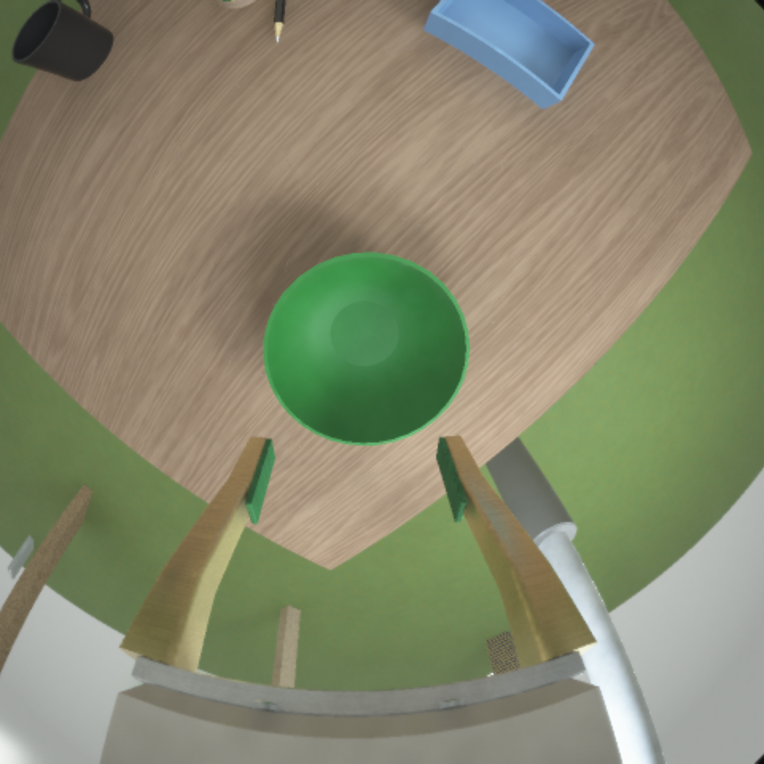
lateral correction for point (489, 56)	right
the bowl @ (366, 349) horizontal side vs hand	right
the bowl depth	30.8 centimeters
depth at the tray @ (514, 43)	17.8 centimeters
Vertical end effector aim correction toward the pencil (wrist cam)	up
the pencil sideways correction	6.5 centimeters left
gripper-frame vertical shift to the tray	27.6 centimeters up
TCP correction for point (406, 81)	4.4 centimeters right and 21.1 centimeters up
